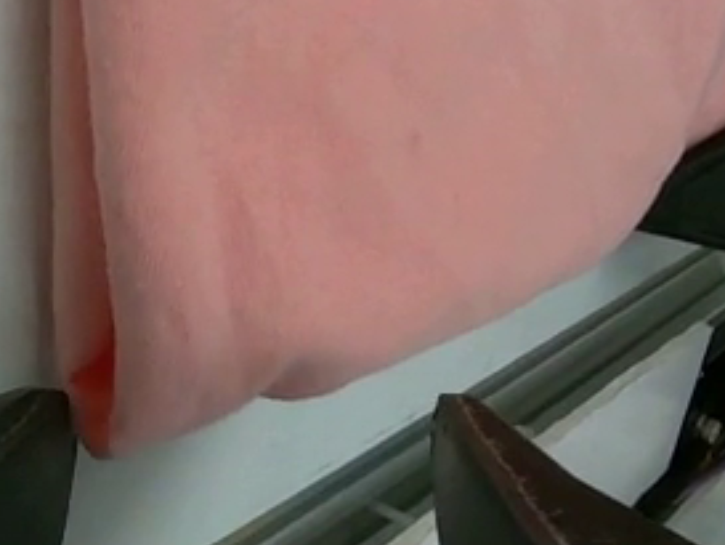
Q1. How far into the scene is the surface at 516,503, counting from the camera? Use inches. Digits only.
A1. 3.9

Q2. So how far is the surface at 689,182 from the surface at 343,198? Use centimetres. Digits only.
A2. 15.9

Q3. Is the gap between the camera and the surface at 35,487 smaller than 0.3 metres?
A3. yep

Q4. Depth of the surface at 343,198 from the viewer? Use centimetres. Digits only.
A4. 16.5

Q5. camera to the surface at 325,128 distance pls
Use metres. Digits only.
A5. 0.159

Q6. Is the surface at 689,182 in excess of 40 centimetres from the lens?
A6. nope

